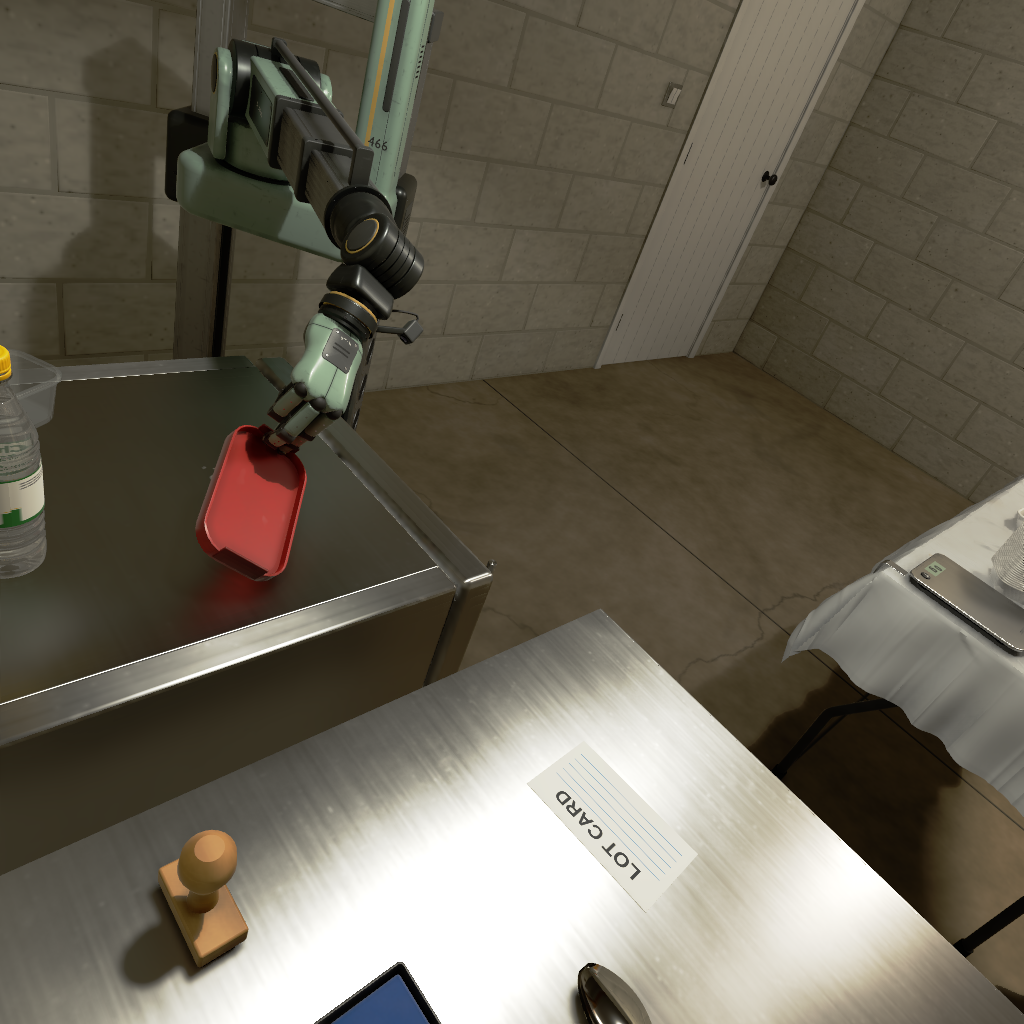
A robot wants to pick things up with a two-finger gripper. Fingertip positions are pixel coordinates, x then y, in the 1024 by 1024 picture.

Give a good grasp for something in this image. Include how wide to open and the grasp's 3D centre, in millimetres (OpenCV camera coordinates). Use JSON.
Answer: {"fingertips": [[156, 879], [253, 877]], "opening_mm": 53, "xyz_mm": [-178, 213, 434]}

